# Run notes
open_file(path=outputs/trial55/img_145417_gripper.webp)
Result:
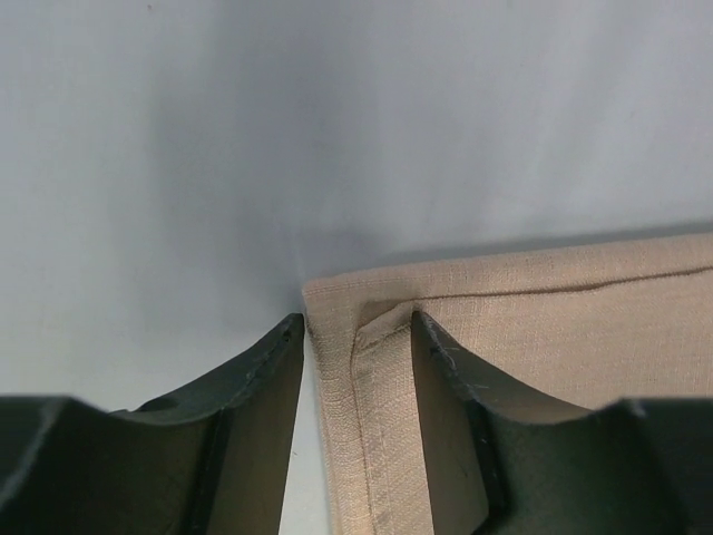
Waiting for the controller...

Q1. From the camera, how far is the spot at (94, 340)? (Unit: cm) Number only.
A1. 14

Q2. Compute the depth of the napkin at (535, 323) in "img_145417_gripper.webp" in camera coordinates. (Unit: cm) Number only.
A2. 16

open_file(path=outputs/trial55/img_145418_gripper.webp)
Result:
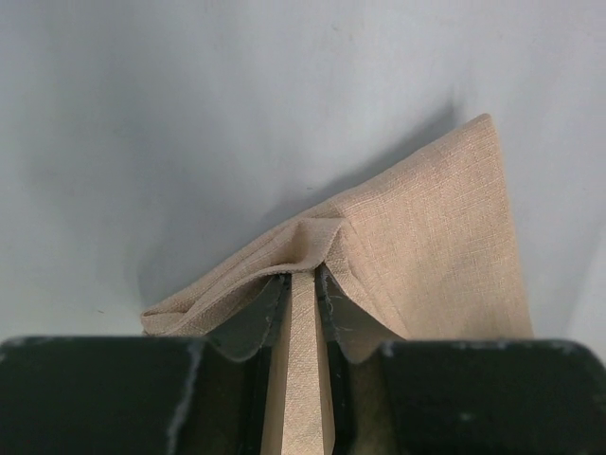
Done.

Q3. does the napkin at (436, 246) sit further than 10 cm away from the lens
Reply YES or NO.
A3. YES

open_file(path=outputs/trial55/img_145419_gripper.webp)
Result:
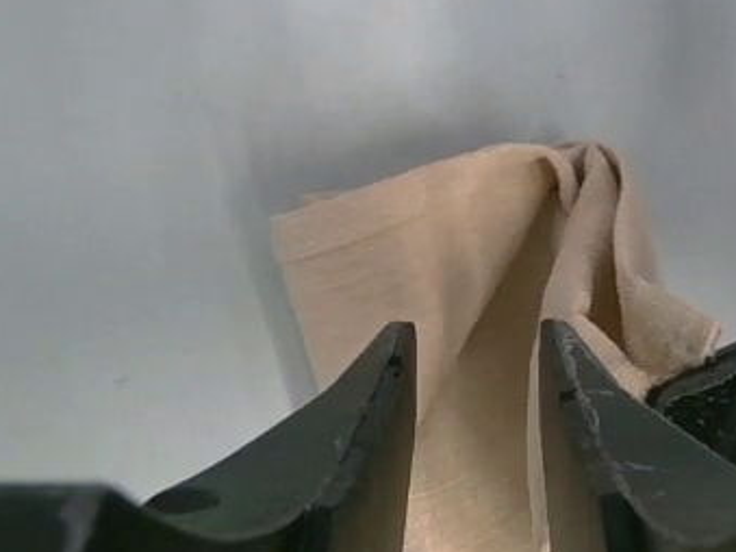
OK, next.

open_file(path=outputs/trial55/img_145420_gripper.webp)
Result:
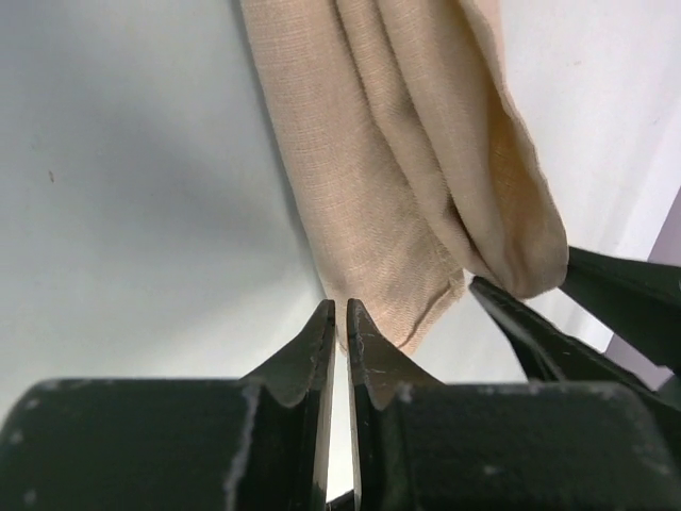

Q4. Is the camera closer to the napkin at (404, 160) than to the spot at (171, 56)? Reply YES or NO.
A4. NO

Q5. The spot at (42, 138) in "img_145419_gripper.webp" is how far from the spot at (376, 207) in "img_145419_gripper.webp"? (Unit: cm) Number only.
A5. 7

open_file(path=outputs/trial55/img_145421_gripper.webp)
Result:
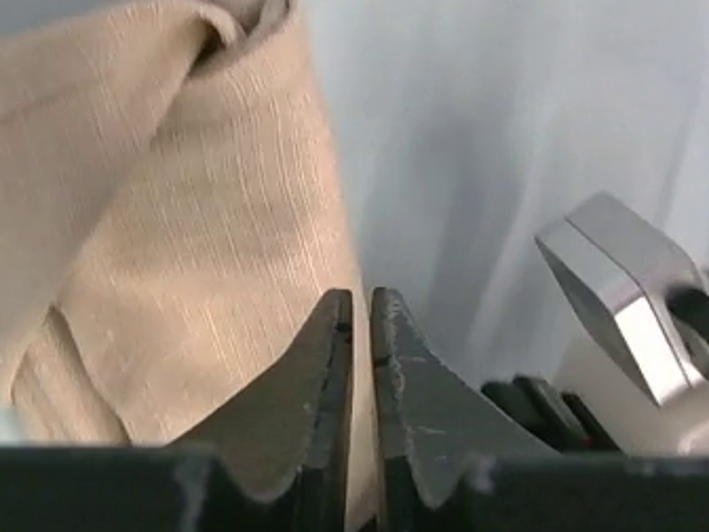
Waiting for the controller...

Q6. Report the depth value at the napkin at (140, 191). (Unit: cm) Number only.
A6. 16

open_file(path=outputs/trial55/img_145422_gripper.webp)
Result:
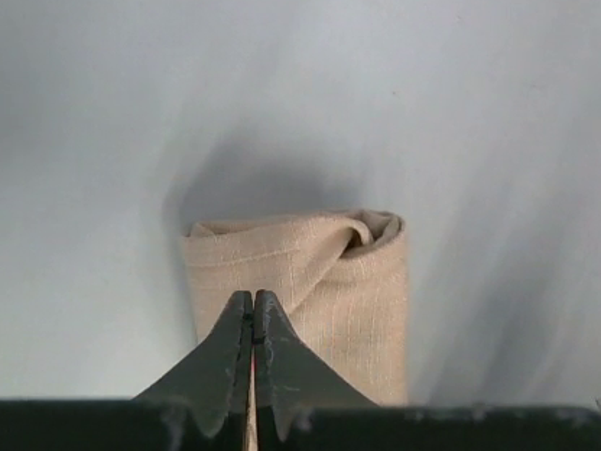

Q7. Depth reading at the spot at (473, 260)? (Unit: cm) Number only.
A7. 27

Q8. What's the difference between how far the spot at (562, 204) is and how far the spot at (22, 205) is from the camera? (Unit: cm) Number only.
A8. 11

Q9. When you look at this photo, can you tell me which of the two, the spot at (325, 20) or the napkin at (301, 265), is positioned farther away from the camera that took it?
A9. spot at (325, 20)

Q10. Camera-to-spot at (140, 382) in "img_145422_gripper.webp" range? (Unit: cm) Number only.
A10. 21

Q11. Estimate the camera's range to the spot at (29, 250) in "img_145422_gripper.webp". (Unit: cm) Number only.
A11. 18

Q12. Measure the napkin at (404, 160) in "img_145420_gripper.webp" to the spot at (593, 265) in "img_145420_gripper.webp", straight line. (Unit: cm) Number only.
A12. 8

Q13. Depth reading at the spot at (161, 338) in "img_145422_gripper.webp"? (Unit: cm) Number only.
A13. 21

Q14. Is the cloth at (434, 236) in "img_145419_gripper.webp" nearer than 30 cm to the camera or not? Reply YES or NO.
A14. YES

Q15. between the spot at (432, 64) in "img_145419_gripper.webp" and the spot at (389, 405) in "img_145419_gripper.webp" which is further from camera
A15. spot at (432, 64) in "img_145419_gripper.webp"

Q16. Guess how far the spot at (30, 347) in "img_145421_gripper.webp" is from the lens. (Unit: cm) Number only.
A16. 17

